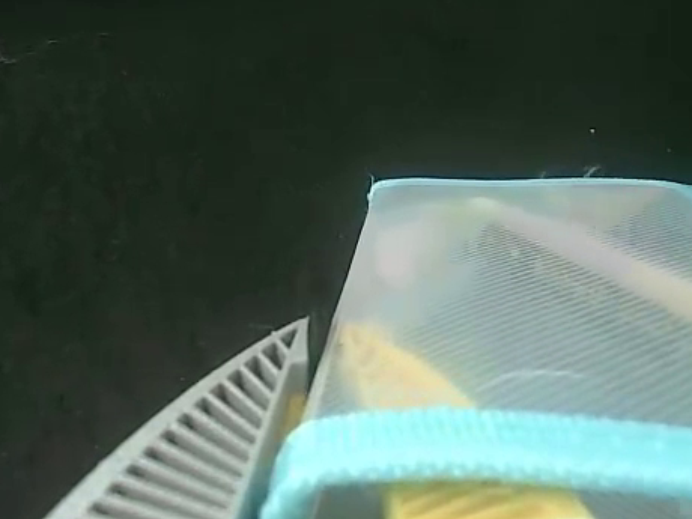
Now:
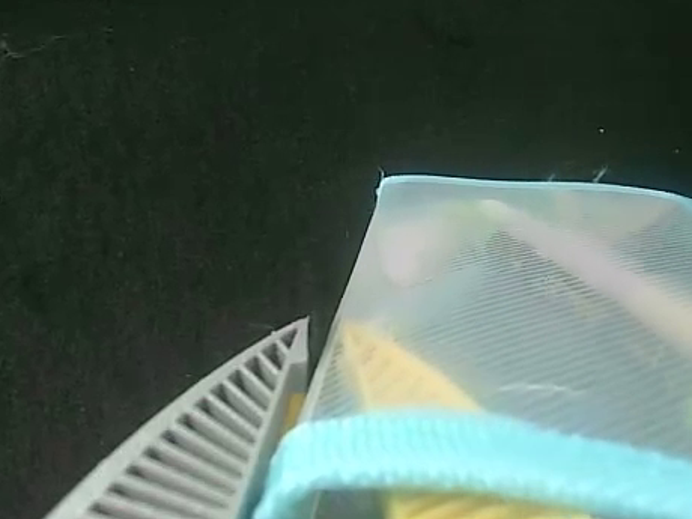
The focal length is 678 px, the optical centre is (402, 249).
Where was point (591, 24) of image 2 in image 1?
[583, 27]
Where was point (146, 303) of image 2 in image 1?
[142, 306]
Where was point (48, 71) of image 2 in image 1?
[42, 75]
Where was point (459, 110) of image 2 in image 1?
[452, 112]
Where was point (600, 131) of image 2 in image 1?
[592, 133]
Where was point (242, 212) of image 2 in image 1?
[237, 215]
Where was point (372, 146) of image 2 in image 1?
[366, 149]
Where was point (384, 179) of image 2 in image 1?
[375, 184]
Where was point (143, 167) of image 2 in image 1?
[138, 171]
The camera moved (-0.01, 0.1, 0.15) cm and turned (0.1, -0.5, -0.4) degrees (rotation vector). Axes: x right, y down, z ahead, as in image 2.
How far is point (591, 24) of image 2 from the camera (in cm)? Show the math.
In image 1: (583, 27)
Lens distortion: small
Corrected for the turn = (583, 27) rotated by (-0.1, 0.5, 0.4) degrees = (591, 29)
Disparity in y = 29 - 24 = 5 px, too small to triangulate
Estimated depth ≈ 21.1 cm
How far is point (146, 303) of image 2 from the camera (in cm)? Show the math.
In image 1: (142, 306)
Lens distortion: small
Corrected for the turn = (142, 306) rotated by (-0.1, 0.5, 0.4) degrees = (148, 305)
Disparity in x = 148 - 146 = 2 px, too small to triangulate
Estimated depth ≈ 22.3 cm
